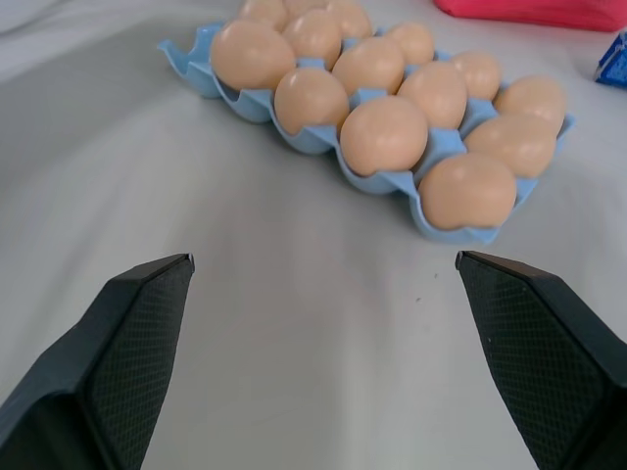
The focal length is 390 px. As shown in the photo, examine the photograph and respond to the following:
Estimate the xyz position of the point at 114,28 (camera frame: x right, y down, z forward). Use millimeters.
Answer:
(-167, -176, 328)

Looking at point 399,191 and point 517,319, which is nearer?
point 517,319

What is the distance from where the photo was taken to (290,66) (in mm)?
227

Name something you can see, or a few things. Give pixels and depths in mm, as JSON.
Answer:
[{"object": "carton", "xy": [447, 229], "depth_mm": 178}]

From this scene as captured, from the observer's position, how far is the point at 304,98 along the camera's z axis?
0.656 ft

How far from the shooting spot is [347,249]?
7.49 inches

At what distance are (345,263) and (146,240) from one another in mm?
95

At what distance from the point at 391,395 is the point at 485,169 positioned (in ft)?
0.342

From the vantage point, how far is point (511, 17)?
1.386ft

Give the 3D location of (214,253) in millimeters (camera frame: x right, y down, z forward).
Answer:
(-44, 9, 181)

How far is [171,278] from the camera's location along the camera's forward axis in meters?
0.090

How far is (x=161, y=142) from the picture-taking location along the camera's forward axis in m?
0.234

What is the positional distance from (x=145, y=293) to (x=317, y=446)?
91 millimetres

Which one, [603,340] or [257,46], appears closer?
[603,340]

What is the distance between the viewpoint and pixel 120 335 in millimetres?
64

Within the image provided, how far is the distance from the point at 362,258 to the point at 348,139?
5.9 cm

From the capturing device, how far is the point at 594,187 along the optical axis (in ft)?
0.796

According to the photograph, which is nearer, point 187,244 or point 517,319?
point 517,319
